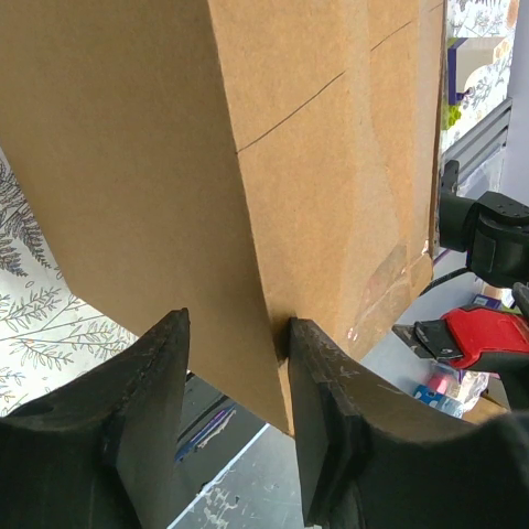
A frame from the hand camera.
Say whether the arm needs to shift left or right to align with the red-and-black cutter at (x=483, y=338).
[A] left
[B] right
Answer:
[B] right
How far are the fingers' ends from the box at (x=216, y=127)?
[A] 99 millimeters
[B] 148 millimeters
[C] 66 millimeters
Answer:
[C] 66 millimeters
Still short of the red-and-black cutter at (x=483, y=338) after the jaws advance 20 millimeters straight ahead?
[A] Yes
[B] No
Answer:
[A] Yes
